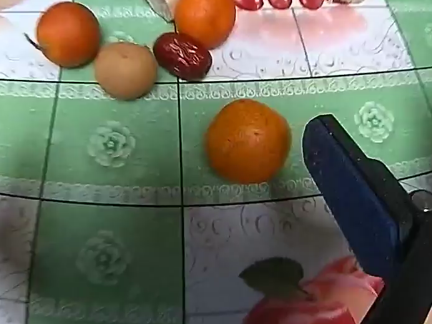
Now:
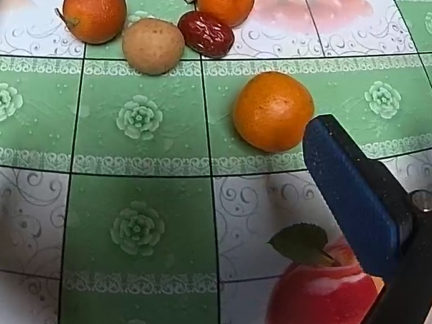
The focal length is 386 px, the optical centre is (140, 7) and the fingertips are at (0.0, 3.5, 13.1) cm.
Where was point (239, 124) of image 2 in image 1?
[209, 154]
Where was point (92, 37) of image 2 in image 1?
[63, 62]
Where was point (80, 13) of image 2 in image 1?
[51, 37]
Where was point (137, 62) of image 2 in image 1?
[109, 87]
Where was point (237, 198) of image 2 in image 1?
[208, 229]
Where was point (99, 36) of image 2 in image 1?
[70, 60]
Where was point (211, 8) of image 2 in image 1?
[187, 29]
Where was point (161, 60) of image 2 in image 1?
[132, 85]
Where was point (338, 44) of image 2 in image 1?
[327, 62]
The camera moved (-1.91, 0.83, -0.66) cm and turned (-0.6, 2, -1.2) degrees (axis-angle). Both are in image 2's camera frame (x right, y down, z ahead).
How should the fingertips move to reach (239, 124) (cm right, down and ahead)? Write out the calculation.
In image 1: (209, 154)
Lens distortion: significant, but it mostly cancels in the depth
Corrected for the turn = (209, 154) rotated by (0.6, -2, 1.2) degrees = (192, 150)
Disparity in x = 192 - 239 = -47 px
Pixels from centre = 192 - 140 = 52 px
Depth = (focal length · move right - pixels from centre · move ahead) / disparity = (386 · (-1.91) - 52 · (-0.66)) / (-47) = (-737.26 - (-34.32)) / (-47) = -702.94 / (-47) = 15.0 cm
Right of the camera ≈ 4.1 cm
Down from the camera ≈ 4.8 cm
Offset = (right, down, depth) - fingertips = (4.1, 4.8, 15.0) - (0.0, 3.5, 13.1) = (4.1, 1.3, 1.9) cm
Between the fingers? maybe
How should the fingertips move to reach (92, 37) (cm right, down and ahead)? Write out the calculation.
In image 1: (63, 62)
Lens distortion: small
Corrected for the turn = (63, 62) rotated by (0.6, -2, 1.2) degrees = (48, 57)
Disparity in x = 48 - 92 = -44 px
Pixels from centre = 48 - 140 = -92 px
Depth = (focal length · move right - pixels from centre · move ahead) / disparity = (386 · (-1.91) - (-92) · (-0.66)) / (-44) = (-737.26 - 60.72) / (-44) = -797.98 / (-44) = 18.1 cm
Right of the camera = (x - centre x) · depth / focal length = (92 - 140) · 18.1 / 386 = -2.3 cm
Down from the camera = (y - centre y) · depth / focal length = (37 - 7) · 18.1 / 386 = 1.4 cm
Offset = (right, down, depth) - fingertips = (-2.3, 1.4, 18.1) - (0.0, 3.5, 13.1) = (-2.3, -2.1, 5.0) cm
Between the fingers? no
